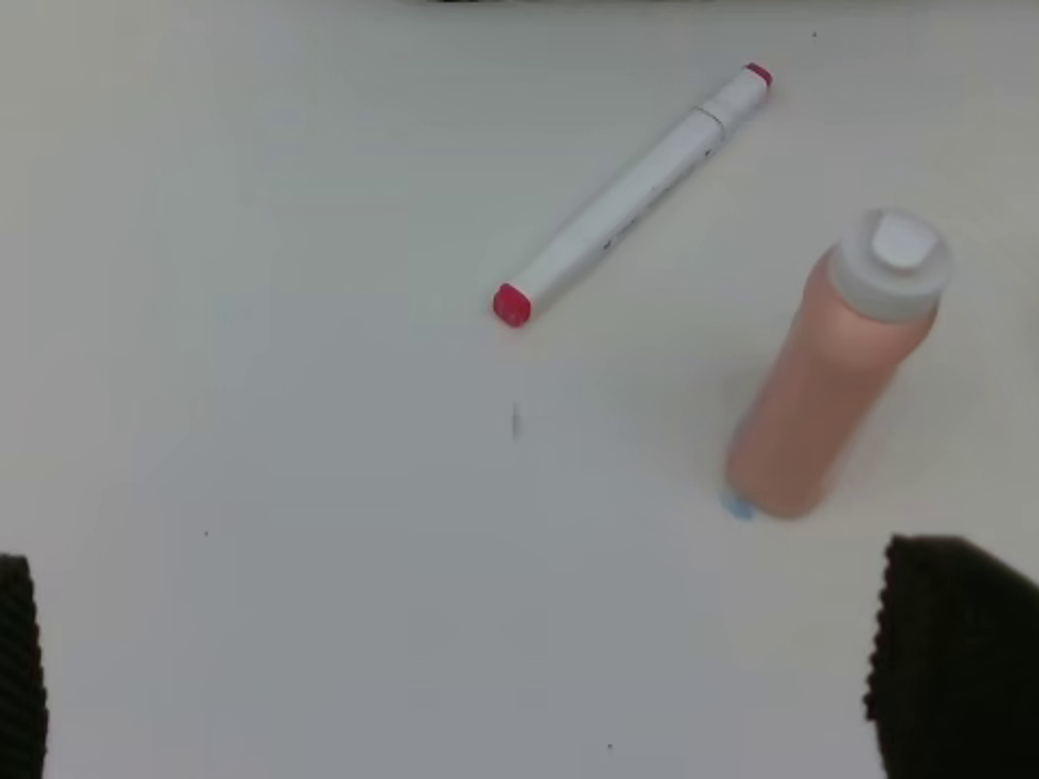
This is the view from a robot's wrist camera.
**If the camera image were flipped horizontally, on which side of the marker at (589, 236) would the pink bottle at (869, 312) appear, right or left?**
left

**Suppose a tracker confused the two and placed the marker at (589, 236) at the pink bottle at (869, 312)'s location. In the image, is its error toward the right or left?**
right

